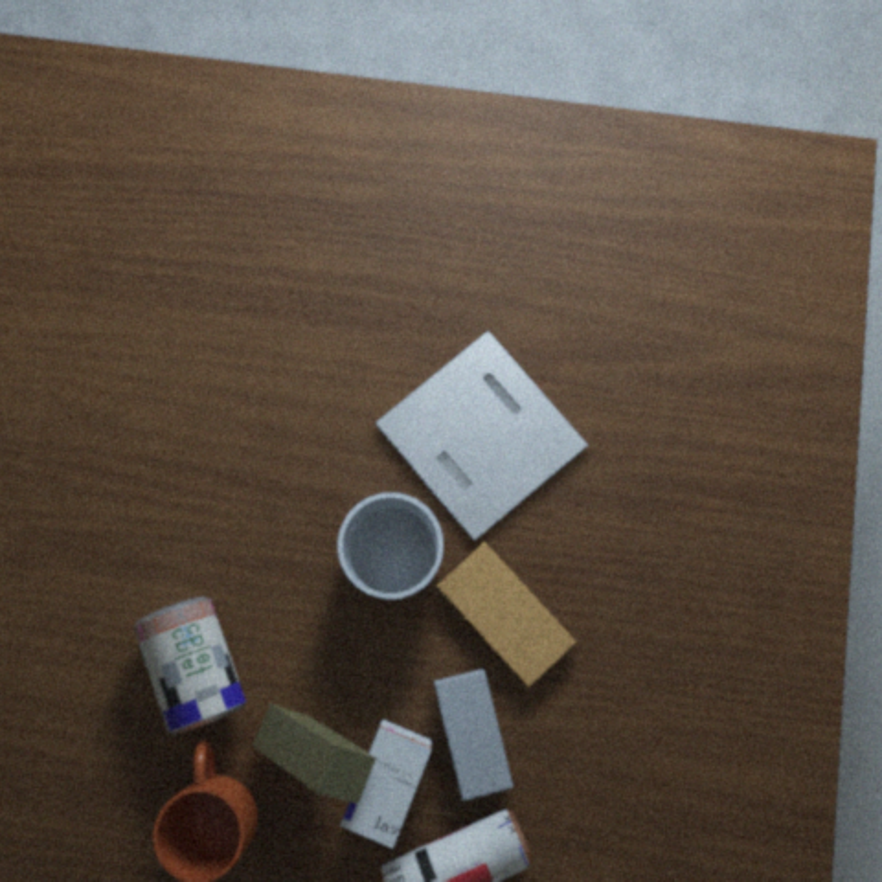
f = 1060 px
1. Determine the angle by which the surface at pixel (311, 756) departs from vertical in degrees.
39
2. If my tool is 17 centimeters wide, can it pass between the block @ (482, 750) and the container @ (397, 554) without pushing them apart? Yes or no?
no
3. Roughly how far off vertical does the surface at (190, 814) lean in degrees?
89
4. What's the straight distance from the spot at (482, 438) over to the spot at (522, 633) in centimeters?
19
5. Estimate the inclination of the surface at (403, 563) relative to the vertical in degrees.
90
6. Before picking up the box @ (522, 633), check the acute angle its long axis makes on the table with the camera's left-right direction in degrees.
48
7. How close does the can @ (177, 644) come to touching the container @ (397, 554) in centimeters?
13
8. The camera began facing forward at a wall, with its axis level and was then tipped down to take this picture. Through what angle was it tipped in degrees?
80
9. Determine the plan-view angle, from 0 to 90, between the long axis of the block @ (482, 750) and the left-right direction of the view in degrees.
76
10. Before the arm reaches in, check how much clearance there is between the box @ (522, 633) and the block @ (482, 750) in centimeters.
2
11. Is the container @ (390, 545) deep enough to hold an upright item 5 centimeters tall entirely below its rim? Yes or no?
yes
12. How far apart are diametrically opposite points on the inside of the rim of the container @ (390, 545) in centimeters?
9
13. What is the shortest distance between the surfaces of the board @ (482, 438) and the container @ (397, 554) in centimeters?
2
